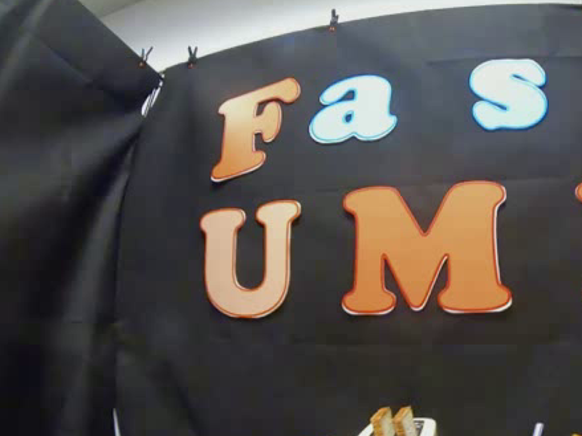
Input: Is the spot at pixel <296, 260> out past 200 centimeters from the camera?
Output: No
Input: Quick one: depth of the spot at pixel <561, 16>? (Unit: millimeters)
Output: 920 millimeters
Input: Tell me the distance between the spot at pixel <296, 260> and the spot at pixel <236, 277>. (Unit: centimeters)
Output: 16.8 centimeters
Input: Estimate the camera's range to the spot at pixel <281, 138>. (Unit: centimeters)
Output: 110.8 centimeters
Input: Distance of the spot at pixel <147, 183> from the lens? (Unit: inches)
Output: 51.1 inches
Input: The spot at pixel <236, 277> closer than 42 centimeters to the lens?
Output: No
